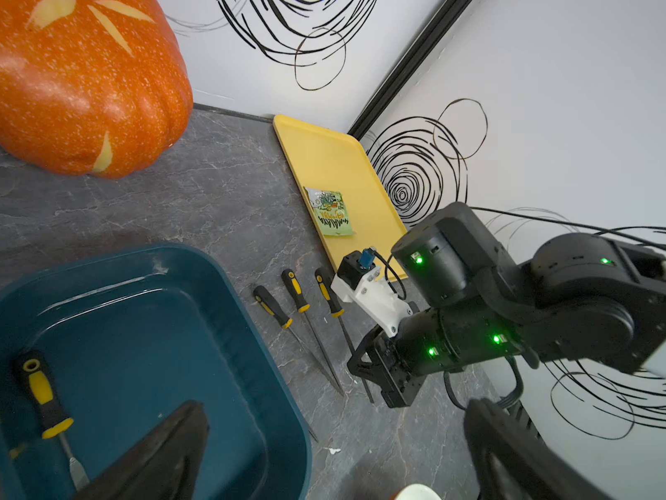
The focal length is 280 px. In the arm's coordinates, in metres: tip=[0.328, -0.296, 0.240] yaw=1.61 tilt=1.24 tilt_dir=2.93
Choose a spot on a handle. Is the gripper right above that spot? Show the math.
Handle: at (261, 294)
Where the gripper would land: (177, 464)
Offset right in the image: about 0.041 m
Offset up in the image: about 0.164 m
Image right, in the arm's axes = (cos(yaw), sin(yaw)) = (cos(1.61), sin(1.61)) = (-0.039, 0.999)
Image up, in the arm's axes = (-sin(yaw), cos(yaw)) = (-0.999, -0.039)
Move = offset right * image right + offset up * image up = 0.041 * (-0.039, 0.999) + 0.164 * (-0.999, -0.039) = (-0.165, 0.035) m
Target = tip + move = (0.328, -0.296) + (-0.165, 0.035) = (0.163, -0.261) m
Length of the move = sqrt((-0.165)^2 + 0.035^2) = 0.169 m
Lined up (within 0.02 m)? 0.169 >= 0.02, so no
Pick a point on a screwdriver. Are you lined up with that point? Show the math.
Screwdriver: at (31, 367)
Where the gripper would land: (177, 464)
Offset right in the image: about -0.122 m
Offset up in the image: about 0.050 m
Image right, in the arm's axes = (cos(yaw), sin(yaw)) = (cos(1.61), sin(1.61)) = (-0.039, 0.999)
Image up, in the arm's axes = (-sin(yaw), cos(yaw)) = (-0.999, -0.039)
Move = offset right * image right + offset up * image up = -0.122 * (-0.039, 0.999) + 0.050 * (-0.999, -0.039) = (-0.045, -0.124) m
Target = tip + move = (0.328, -0.296) + (-0.045, -0.124) = (0.283, -0.420) m
Length of the move = sqrt((-0.045)^2 + (-0.124)^2) = 0.132 m
Lined up (within 0.02 m)? 0.132 >= 0.02, so no
